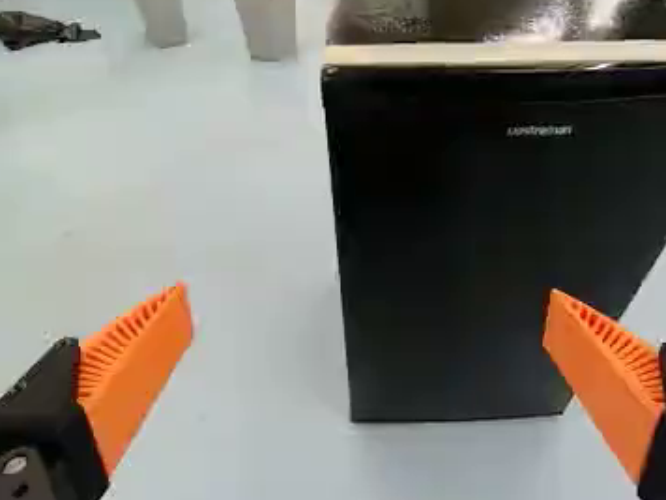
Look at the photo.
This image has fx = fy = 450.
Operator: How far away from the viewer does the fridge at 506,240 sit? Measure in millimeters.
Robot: 592 millimeters
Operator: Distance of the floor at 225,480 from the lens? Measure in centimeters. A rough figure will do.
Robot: 95 centimeters
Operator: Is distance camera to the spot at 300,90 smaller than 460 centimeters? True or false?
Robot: True
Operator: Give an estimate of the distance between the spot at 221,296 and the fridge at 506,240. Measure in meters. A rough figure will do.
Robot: 0.87 meters
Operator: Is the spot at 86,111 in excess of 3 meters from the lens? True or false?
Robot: False
